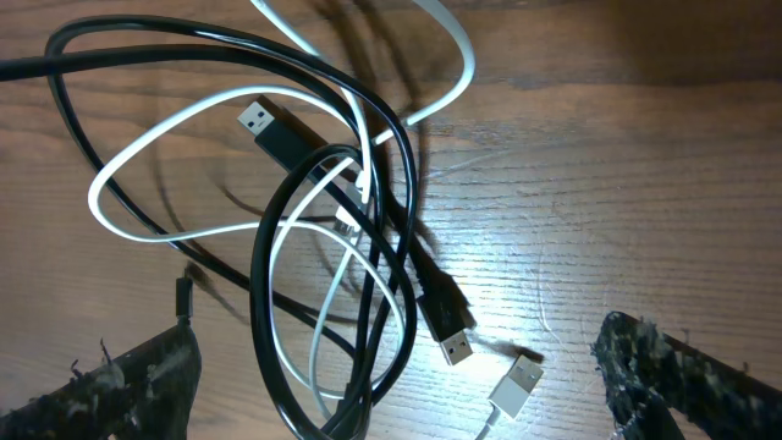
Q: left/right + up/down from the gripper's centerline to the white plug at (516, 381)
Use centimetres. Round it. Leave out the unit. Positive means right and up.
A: (+6, -8)
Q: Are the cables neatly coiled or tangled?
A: Loosely tangled
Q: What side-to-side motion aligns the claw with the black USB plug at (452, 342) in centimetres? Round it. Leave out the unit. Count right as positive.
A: +3
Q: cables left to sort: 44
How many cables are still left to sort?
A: 44 cables
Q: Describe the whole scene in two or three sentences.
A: Black and white cables lie in a loose tangle on a brown wooden surface, with several USB connectors showing. Dark gripper fingers with a ragged, worn-looking surface reach in from the lower left and lower right edges.
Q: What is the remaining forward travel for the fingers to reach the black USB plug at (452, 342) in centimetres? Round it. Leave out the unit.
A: 7
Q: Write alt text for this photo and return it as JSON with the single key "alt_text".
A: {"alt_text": "Black and white USB cables tangled together on a brown wooden surface, with dark gripper fingers at the lower edges."}
